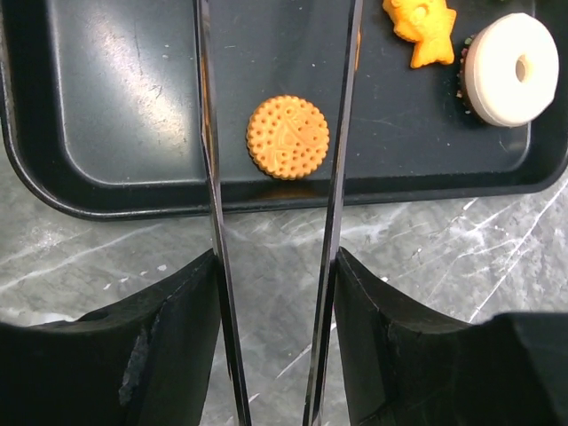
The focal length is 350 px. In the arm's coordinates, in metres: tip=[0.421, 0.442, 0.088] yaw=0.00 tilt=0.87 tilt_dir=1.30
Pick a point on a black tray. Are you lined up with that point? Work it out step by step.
Black tray: pixel (116, 106)
Where the gripper would land, going straight down: (251, 237)
Gap right in the picture ≈ -0.071 m
Gap up in the picture ≈ 0.071 m
Picture right, in the arm's axes = (cos(yaw), sin(yaw)) = (cos(0.00), sin(0.00)) = (1.000, 0.000)
Picture up, in the arm's axes = (-sin(yaw), cos(yaw)) = (0.000, 1.000)
Move = gap right · picture right + gap up · picture up = -0.071 · (1.000, 0.000) + 0.071 · (0.000, 1.000) = (-0.071, 0.071) m
Goal = tip + move = (0.421, 0.442) + (-0.071, 0.071) = (0.350, 0.513) m
Length of the move = √((-0.071)² + 0.071²) = 0.100 m
Lined up (within 0.02 m)? 0.100 ≥ 0.02, so no
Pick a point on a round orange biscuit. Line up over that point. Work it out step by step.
Round orange biscuit: pixel (288, 137)
Where the gripper would land, going straight down: (251, 237)
Gap right in the picture ≈ 0.019 m
Gap up in the picture ≈ 0.058 m
Picture right, in the arm's axes = (cos(yaw), sin(yaw)) = (cos(0.00), sin(0.00)) = (1.000, 0.000)
Picture up, in the arm's axes = (-sin(yaw), cos(yaw)) = (0.000, 1.000)
Move = gap right · picture right + gap up · picture up = 0.019 · (1.000, 0.000) + 0.058 · (0.000, 1.000) = (0.019, 0.058) m
Goal = tip + move = (0.421, 0.442) + (0.019, 0.058) = (0.440, 0.500) m
Length of the move = √(0.019² + 0.058²) = 0.061 m
Lined up before the move (within 0.02 m)? 0.061 ≥ 0.02, so no
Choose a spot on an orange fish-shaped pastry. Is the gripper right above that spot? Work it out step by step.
Orange fish-shaped pastry: pixel (419, 30)
Where the gripper would land, going straight down: (251, 237)
Gap right in the picture ≈ 0.102 m
Gap up in the picture ≈ 0.128 m
Picture right, in the arm's axes = (cos(yaw), sin(yaw)) = (cos(0.00), sin(0.00)) = (1.000, 0.000)
Picture up, in the arm's axes = (-sin(yaw), cos(yaw)) = (0.000, 1.000)
Move = gap right · picture right + gap up · picture up = 0.102 · (1.000, 0.000) + 0.128 · (0.000, 1.000) = (0.102, 0.128) m
Goal = tip + move = (0.421, 0.442) + (0.102, 0.128) = (0.523, 0.570) m
Length of the move = √(0.102² + 0.128²) = 0.164 m
Lined up (within 0.02 m)? 0.164 ≥ 0.02, so no
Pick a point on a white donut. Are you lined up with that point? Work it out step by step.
White donut: pixel (512, 67)
Where the gripper would land, going straight down: (251, 237)
Gap right in the picture ≈ 0.160 m
Gap up in the picture ≈ 0.106 m
Picture right, in the arm's axes = (cos(yaw), sin(yaw)) = (cos(0.00), sin(0.00)) = (1.000, 0.000)
Picture up, in the arm's axes = (-sin(yaw), cos(yaw)) = (0.000, 1.000)
Move = gap right · picture right + gap up · picture up = 0.160 · (1.000, 0.000) + 0.106 · (0.000, 1.000) = (0.160, 0.106) m
Goal = tip + move = (0.421, 0.442) + (0.160, 0.106) = (0.581, 0.548) m
Length of the move = √(0.160² + 0.106²) = 0.192 m
Lined up (within 0.02 m)? 0.192 ≥ 0.02, so no
